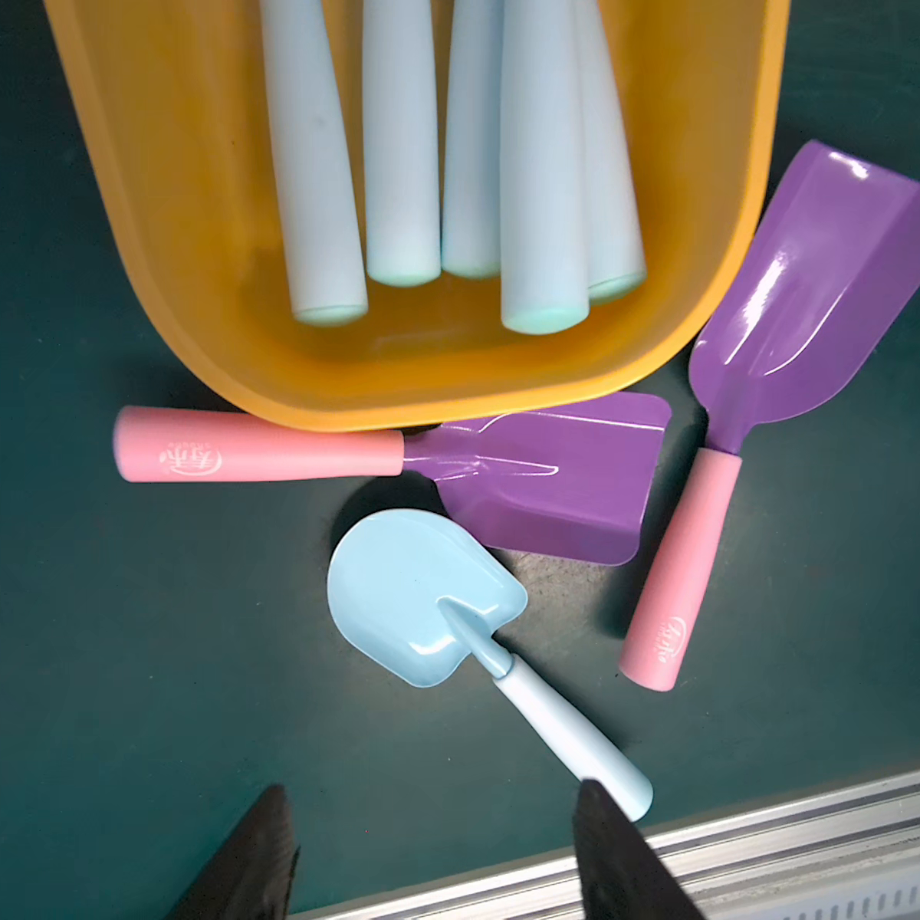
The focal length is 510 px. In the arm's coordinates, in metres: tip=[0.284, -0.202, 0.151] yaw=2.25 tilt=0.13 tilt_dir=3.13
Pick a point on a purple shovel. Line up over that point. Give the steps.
Purple shovel: pixel (542, 477)
Going straight down, the gripper lands at: (408, 484)
Gap right in the picture ≈ 0.057 m
Gap up in the picture ≈ 0.005 m
Picture right, in the arm's axes = (cos(yaw), sin(yaw)) = (cos(2.25), sin(2.25)) = (-0.628, 0.778)
Picture up, in the arm's axes = (-sin(yaw), cos(yaw)) = (-0.778, -0.628)
Move = gap right × picture right + gap up × picture up = 0.057 × (-0.628, 0.778) + 0.005 × (-0.778, -0.628) = (-0.040, 0.041) m
Goal = tip + move = (0.284, -0.202) + (-0.040, 0.041) = (0.244, -0.161) m
Distance to move = √((-0.040)² + 0.041²) = 0.057 m
Lined up before moving (within 0.02 m)? 0.057 ≥ 0.02, so no
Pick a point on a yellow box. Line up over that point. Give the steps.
Yellow box: pixel (163, 62)
Going straight down, the gripper lands at: (408, 484)
Gap right in the picture ≈ -0.069 m
Gap up in the picture ≈ 0.134 m
Picture right, in the arm's axes = (cos(yaw), sin(yaw)) = (cos(2.25), sin(2.25)) = (-0.628, 0.778)
Picture up, in the arm's axes = (-sin(yaw), cos(yaw)) = (-0.778, -0.628)
Move = gap right × picture right + gap up × picture up = -0.069 × (-0.628, 0.778) + 0.134 × (-0.778, -0.628) = (-0.061, -0.138) m
Goal = tip + move = (0.284, -0.202) + (-0.061, -0.138) = (0.223, -0.340) m
Distance to move = √((-0.061)² + (-0.138)²) = 0.151 m
Lined up before moving (within 0.02 m)? 0.151 ≥ 0.02, so no
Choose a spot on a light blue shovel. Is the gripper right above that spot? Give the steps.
Light blue shovel: pixel (424, 596)
Going straight down, the gripper lands at: (408, 484)
Gap right in the picture ≈ 0.007 m
Gap up in the picture ≈ -0.048 m
Picture right, in the arm's axes = (cos(yaw), sin(yaw)) = (cos(2.25), sin(2.25)) = (-0.628, 0.778)
Picture up, in the arm's axes = (-sin(yaw), cos(yaw)) = (-0.778, -0.628)
Move = gap right × picture right + gap up × picture up = 0.007 × (-0.628, 0.778) + (-0.048) × (-0.778, -0.628) = (0.033, 0.036) m
Goal = tip + move = (0.284, -0.202) + (0.033, 0.036) = (0.317, -0.166) m
Distance to move = √(0.033² + 0.036²) = 0.049 m
Lined up (within 0.02 m)? 0.049 ≥ 0.02, so no
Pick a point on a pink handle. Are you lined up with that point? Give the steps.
Pink handle: pixel (675, 586)
Going straight down, the gripper lands at: (408, 484)
Gap right in the picture ≈ 0.118 m
Gap up in the picture ≈ -0.041 m
Picture right, in the arm's axes = (cos(yaw), sin(yaw)) = (cos(2.25), sin(2.25)) = (-0.628, 0.778)
Picture up, in the arm's axes = (-sin(yaw), cos(yaw)) = (-0.778, -0.628)
Move = gap right × picture right + gap up × picture up = 0.118 × (-0.628, 0.778) + (-0.041) × (-0.778, -0.628) = (-0.042, 0.118) m
Goal = tip + move = (0.284, -0.202) + (-0.042, 0.118) = (0.242, -0.084) m
Distance to move = √((-0.042)² + 0.118²) = 0.125 m
Lined up (within 0.02 m)? 0.125 ≥ 0.02, so no
